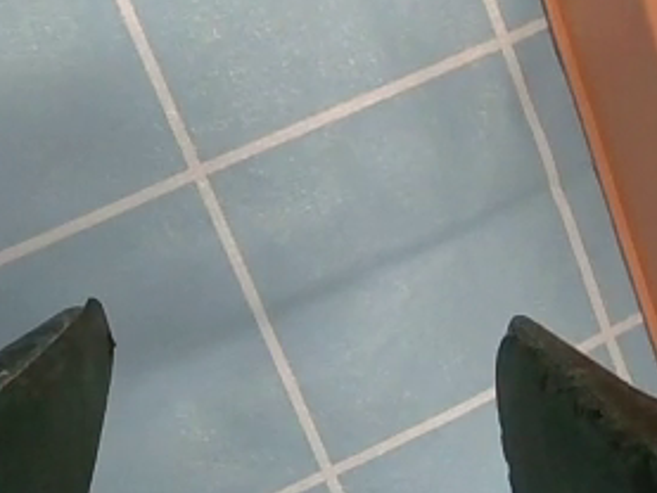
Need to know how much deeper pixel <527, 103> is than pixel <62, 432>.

Close to 107 millimeters.

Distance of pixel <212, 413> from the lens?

It's roughly 225 millimeters from the lens.

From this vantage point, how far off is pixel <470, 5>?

Looks like 226 millimeters.

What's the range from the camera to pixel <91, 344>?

The camera is 142 millimeters from pixel <91, 344>.

